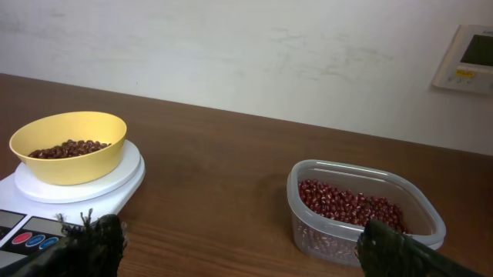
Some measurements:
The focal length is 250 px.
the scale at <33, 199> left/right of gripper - left
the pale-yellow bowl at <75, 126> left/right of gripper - left
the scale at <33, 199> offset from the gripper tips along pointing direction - 15 centimetres
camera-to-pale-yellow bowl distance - 35 centimetres
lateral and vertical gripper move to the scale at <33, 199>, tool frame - left: 24 centimetres / down: 11 centimetres
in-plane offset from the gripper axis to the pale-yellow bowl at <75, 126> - left: 24 centimetres / down: 6 centimetres
